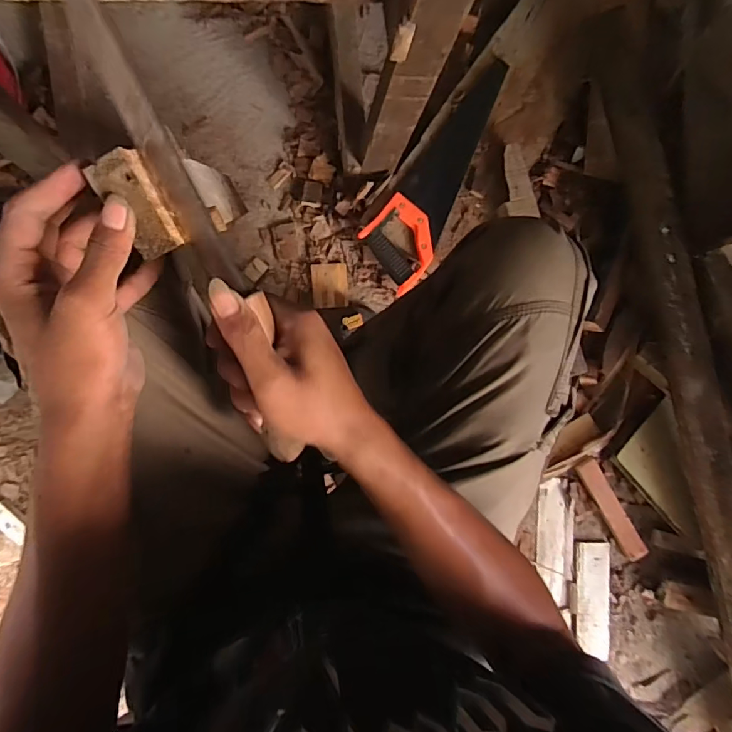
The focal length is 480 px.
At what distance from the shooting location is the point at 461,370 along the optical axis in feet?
1.36

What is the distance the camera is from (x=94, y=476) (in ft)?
0.95

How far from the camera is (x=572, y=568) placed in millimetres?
845

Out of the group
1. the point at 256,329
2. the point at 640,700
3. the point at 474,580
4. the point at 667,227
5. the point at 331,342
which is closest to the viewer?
the point at 256,329

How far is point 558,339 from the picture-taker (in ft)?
1.33

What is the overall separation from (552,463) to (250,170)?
0.72 metres

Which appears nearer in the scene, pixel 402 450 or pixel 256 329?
pixel 256 329

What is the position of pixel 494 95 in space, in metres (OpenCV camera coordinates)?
(0.220, -0.464, 0.823)

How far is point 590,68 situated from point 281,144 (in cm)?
55.3

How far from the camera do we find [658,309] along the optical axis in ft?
2.56

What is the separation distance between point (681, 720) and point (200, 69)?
140.0 cm

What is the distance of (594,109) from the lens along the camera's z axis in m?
0.83

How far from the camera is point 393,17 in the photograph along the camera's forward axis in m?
0.52

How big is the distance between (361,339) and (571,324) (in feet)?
0.93

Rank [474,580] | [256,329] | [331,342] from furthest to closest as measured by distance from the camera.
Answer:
[474,580] > [331,342] > [256,329]

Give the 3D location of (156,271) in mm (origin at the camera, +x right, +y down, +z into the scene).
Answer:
(-143, -65, 327)

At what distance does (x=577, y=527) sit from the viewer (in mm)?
855

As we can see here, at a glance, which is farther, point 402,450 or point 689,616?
point 689,616

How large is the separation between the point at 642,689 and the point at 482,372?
0.82 meters

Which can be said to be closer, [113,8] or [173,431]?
[173,431]

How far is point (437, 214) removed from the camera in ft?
2.63

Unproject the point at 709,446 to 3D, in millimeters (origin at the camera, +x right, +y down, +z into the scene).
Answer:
(549, 129, 767)

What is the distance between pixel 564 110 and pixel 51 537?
959 mm
